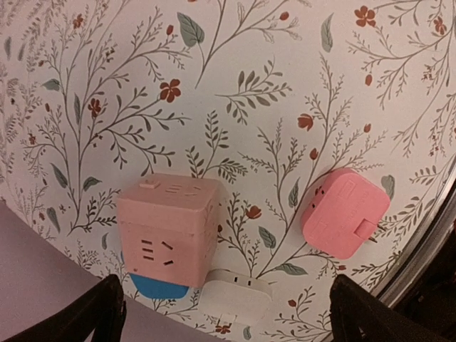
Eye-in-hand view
<question>If a visual-servo error is the pink plug adapter's pixel position minus the pink cube socket's, does the x part of that error point left or right?</question>
<answer>Right</answer>
<question>If the gripper moved sideways into the pink plug adapter, which side of the gripper, right or left, would lead into the contact, as the camera sees it?</question>
<answer>Right</answer>
